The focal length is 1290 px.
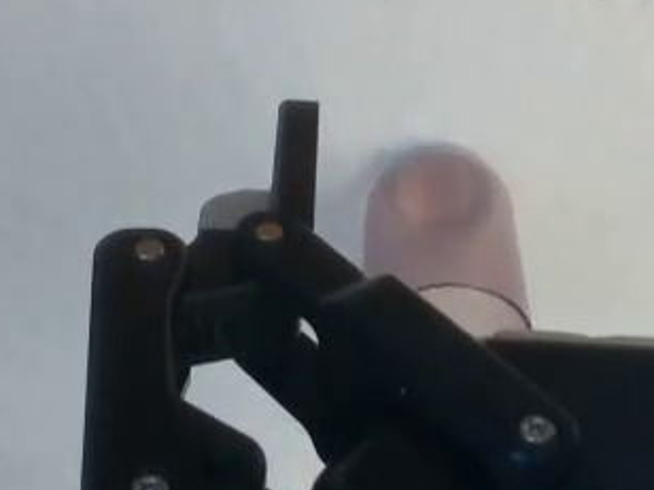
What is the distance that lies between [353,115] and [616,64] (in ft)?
0.36

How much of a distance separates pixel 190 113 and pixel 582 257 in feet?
0.63

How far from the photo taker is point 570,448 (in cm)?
13.5

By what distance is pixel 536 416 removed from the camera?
0.14 meters

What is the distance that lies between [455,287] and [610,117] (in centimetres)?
11.4

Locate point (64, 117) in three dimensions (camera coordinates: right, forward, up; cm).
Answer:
(-11.0, 55.0, 5.3)

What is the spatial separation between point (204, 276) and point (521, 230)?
1.392 feet

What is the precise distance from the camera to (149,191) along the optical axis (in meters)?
0.57

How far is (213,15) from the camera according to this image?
51.9 cm

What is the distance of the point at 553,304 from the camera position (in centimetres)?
61.7

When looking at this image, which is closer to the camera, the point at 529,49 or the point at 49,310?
the point at 529,49

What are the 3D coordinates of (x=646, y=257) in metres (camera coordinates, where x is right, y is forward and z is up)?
(0.148, 0.598, -0.006)

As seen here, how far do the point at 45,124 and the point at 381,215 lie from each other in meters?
0.15

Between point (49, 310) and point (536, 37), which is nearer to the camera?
point (536, 37)

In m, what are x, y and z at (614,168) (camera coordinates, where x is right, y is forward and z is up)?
(0.126, 0.566, 0.033)

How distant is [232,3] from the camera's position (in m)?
0.52

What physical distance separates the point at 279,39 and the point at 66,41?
85 mm

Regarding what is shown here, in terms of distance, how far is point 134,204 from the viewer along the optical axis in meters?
0.58

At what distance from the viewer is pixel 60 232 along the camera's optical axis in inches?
23.24

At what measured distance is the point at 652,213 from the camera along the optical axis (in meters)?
0.58
